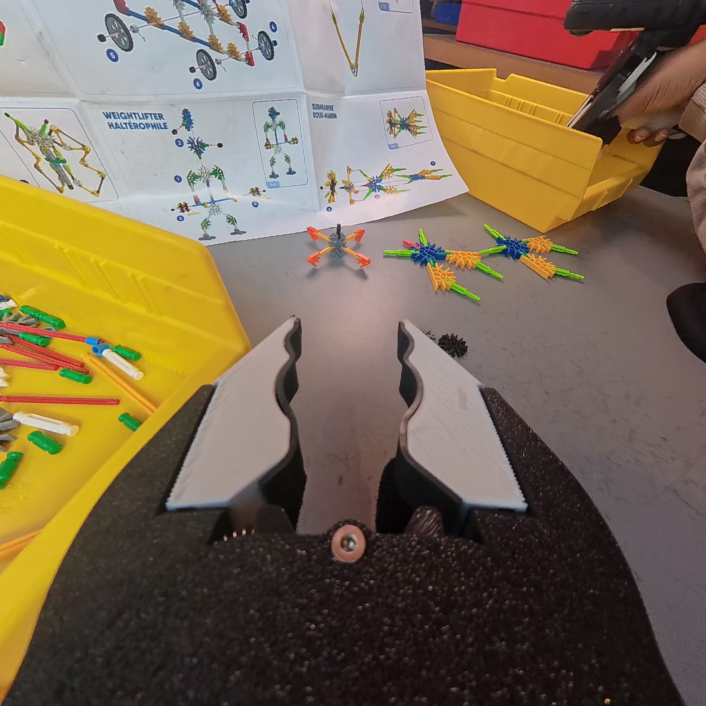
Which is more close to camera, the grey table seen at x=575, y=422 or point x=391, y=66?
The grey table seen at x=575, y=422

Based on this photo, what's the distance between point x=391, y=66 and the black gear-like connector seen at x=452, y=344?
~347 millimetres

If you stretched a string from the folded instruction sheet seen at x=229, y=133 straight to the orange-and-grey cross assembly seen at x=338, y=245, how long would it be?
~149 millimetres

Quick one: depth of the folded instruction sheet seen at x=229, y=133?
~289 millimetres

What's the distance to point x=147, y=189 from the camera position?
~292 millimetres

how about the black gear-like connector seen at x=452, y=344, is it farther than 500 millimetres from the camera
No

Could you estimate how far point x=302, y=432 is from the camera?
~185 millimetres

